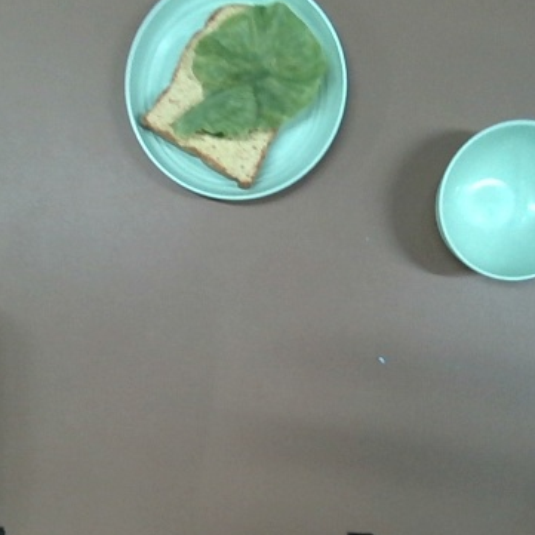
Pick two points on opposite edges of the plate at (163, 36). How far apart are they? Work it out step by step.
Real size ≈ 20.1 cm
Edge pixels: (125, 92), (346, 92)
Size in pixels = 346 − 125 = 221 px
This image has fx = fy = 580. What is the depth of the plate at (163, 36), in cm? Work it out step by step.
Distance = focal length × real size / size in pixels = 580 × 20.1 / 221 = 52.8 cm
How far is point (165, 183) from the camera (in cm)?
55.2
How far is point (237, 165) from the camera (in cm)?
52.5
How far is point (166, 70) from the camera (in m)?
0.528
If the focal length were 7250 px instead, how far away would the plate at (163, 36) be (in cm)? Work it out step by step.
Distance = focal length × real size / size in pixels = 7250 × 20.1 / 221 = 659.4 cm
